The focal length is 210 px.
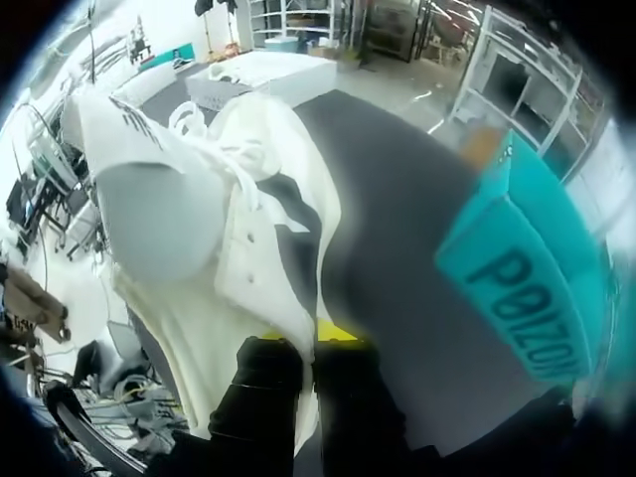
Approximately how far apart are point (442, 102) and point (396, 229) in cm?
326.3

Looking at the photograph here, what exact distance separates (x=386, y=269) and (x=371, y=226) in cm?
6.8

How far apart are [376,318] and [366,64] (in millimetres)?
4213

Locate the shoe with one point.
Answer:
(200, 209)

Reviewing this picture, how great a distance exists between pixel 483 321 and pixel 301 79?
0.605 m

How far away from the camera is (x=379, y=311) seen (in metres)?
0.238

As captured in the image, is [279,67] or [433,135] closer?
[279,67]

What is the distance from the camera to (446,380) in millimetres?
188

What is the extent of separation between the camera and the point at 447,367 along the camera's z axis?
0.645 ft

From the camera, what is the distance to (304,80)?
1.322 ft

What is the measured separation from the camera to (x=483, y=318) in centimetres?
22.2

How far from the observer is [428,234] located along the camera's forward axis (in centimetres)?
28.7

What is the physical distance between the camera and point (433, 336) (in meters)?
0.219

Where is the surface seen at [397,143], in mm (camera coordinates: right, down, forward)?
(182, -204, 386)

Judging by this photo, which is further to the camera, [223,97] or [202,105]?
[202,105]

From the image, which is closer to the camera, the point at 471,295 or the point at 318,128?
the point at 471,295

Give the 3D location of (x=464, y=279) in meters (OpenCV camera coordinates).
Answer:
(0.209, 0.055, 0.227)

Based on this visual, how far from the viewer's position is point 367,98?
1.967 m

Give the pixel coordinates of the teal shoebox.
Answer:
[527, 269]
